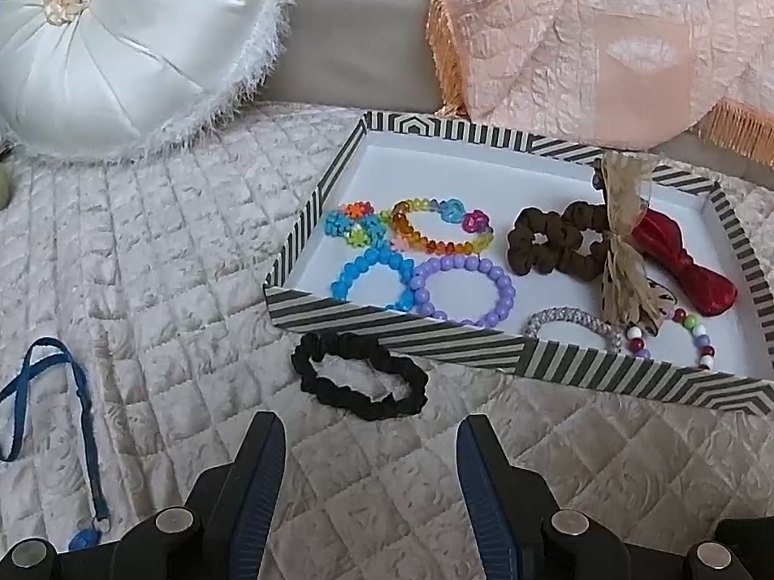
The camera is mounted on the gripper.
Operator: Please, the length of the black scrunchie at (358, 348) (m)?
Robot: about 0.078 meters
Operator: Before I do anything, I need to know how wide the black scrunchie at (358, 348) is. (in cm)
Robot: about 4.3 centimeters
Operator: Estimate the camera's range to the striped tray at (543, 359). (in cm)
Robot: about 25.7 centimeters
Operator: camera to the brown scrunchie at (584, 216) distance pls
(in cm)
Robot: about 31.3 centimeters
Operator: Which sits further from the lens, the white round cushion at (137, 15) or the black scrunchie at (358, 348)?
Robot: the white round cushion
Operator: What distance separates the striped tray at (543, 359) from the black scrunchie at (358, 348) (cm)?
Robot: about 10.2 centimeters
